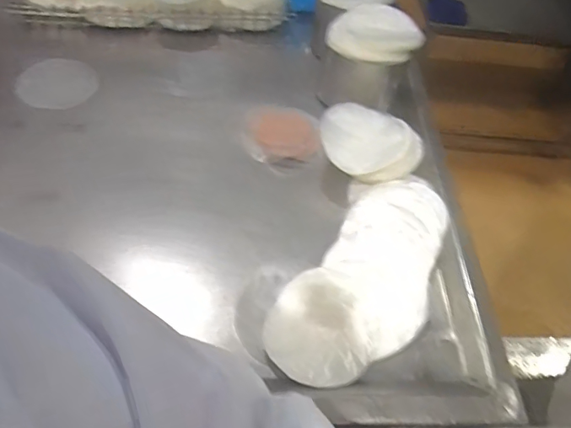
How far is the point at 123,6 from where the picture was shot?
0.825 metres

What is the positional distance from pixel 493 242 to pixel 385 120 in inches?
47.20

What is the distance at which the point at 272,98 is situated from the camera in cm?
80.9

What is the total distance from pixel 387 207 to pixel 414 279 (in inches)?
3.86

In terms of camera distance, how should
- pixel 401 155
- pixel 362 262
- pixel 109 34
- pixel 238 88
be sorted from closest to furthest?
pixel 362 262
pixel 401 155
pixel 238 88
pixel 109 34

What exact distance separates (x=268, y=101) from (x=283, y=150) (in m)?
0.124

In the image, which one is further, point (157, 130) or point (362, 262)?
point (157, 130)

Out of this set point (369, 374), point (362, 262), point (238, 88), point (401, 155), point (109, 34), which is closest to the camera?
point (369, 374)

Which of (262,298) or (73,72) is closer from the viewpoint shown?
(262,298)

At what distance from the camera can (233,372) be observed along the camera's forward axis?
0.322 meters

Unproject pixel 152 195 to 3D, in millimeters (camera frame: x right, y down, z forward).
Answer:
(-186, -25, 654)

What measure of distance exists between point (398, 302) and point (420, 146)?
25.8 centimetres

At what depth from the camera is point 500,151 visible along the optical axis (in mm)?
1995

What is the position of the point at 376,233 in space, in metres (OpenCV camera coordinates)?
(0.116, 0.025, 0.600)

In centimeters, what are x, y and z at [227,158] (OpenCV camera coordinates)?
(-8.8, -8.3, 70.7)

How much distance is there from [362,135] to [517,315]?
1136 mm

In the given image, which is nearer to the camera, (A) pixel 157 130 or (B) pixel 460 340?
(B) pixel 460 340

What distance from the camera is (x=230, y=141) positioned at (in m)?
0.723

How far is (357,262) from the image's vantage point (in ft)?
1.930

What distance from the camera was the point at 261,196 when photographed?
67.7 centimetres

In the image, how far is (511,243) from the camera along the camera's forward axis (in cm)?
172.2

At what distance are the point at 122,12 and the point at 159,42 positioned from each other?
0.284ft

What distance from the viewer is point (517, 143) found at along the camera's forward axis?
1.979 metres
